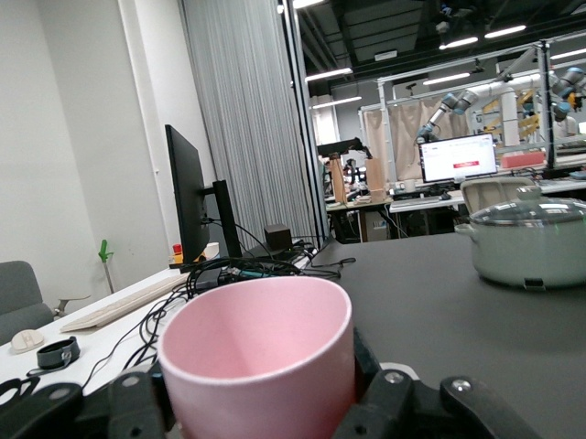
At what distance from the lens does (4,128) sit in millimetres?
2041

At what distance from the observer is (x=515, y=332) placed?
1.821 feet

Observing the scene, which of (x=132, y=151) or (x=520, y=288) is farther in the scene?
(x=132, y=151)

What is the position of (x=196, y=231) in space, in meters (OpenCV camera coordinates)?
(-0.261, 0.023, 0.931)

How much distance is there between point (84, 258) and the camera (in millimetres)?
2429

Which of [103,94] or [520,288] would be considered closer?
[520,288]

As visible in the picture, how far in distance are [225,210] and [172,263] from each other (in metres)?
0.648

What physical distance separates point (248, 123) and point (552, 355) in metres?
2.486

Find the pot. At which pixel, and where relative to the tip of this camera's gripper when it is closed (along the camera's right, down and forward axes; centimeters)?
(531,240), offset (46.0, -2.8, 50.8)

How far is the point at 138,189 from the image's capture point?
2.372 metres

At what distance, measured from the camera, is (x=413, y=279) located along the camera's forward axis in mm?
891

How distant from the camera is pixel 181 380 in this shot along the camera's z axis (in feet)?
0.336

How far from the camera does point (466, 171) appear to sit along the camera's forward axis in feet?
8.818

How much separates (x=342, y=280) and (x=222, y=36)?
2.380 metres

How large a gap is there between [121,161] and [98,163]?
194mm

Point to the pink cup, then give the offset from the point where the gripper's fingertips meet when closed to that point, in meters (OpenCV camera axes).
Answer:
[261,358], offset (-0.006, 0.001, 0.000)

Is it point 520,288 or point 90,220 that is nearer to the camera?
point 520,288

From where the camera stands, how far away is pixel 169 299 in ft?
3.354

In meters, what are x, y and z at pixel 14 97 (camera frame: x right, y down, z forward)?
(-1.701, -0.760, 2.125)
